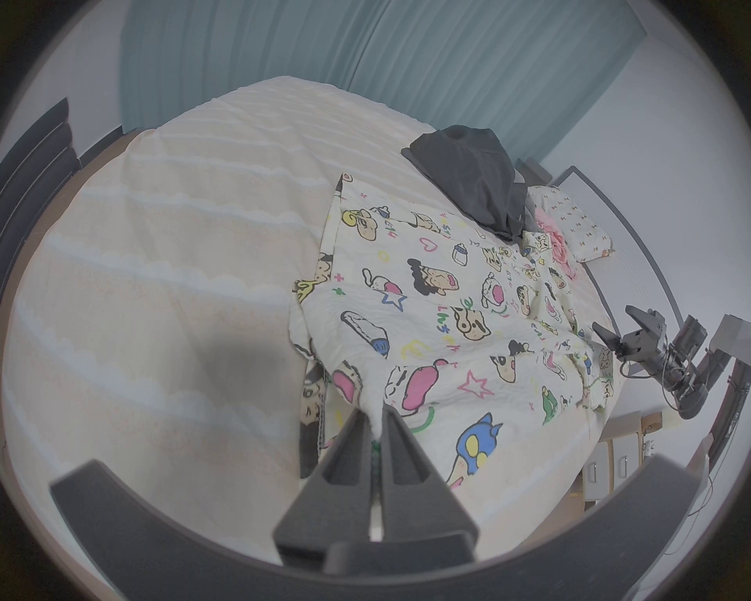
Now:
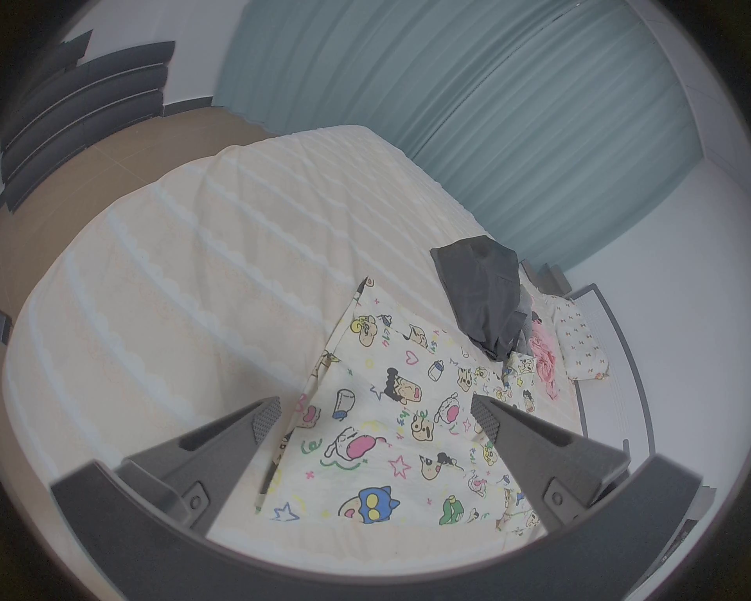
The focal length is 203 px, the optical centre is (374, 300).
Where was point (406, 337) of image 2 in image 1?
[413, 224]
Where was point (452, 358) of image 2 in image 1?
[471, 239]
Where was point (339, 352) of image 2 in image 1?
[340, 250]
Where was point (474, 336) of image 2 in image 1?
[481, 219]
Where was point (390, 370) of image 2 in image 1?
[410, 261]
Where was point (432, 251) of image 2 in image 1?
[403, 152]
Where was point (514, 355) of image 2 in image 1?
[527, 234]
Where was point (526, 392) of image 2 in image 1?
[551, 270]
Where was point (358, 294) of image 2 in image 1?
[338, 192]
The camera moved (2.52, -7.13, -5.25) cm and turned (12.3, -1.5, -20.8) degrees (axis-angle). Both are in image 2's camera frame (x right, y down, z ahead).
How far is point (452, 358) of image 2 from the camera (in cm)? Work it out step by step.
Same point in image 1: (471, 239)
Lens distortion: too large to triangulate
Depth by eye ≈ 32.0 cm
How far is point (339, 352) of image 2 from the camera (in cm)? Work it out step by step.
Same point in image 1: (340, 250)
Lens distortion: small
Without the rotation = (340, 250) rotated by (-12.3, 1.5, 20.8) degrees = (358, 286)
Shift in y = 286 - 352 = -66 px
Pixels from centre = 286 - 300 = -14 px
Depth = (focal length * move down - pixels from centre * move ahead) / shift = (203 * (-7.13) - (-14) * (-5.25)) / (-66) = (-1447.39 - 73.5) / (-66) = -1520.89 / (-66) = 23.0 cm
